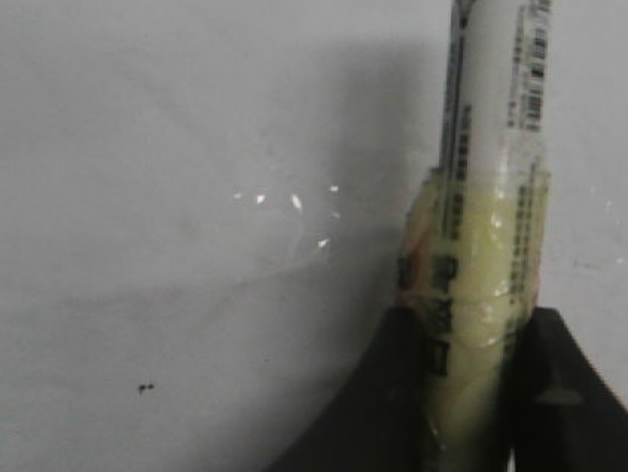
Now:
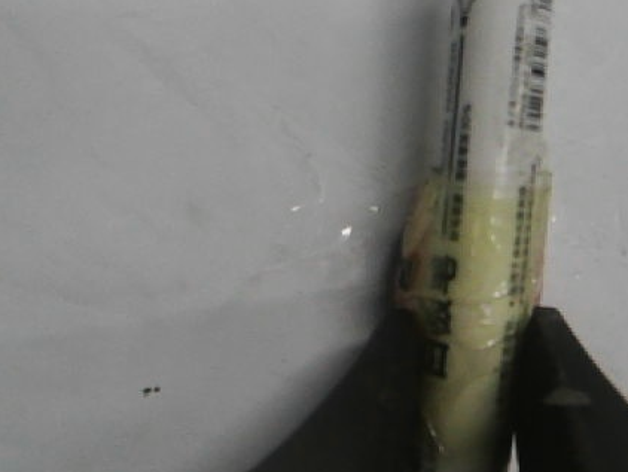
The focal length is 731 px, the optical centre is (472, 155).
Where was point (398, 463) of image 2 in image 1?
on the gripper
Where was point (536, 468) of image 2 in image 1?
on the gripper
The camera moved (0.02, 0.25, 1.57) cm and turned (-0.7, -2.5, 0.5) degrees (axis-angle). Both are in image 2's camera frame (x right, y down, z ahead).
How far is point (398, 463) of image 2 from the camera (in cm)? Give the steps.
Same point in image 1: it moves with the camera, so can't triangulate
Depth by eye ~ 9.5 cm
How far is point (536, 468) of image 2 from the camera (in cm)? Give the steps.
Same point in image 1: it moves with the camera, so can't triangulate
Depth by eye ~ 9.7 cm
